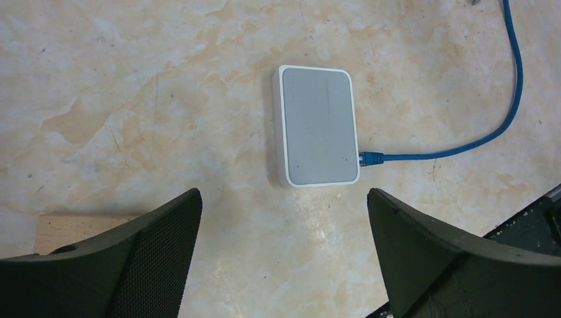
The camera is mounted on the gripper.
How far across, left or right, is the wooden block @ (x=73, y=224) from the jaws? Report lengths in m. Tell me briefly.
Maybe 0.140 m to the left.
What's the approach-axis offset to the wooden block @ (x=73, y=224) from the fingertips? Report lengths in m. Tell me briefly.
0.005 m ahead.
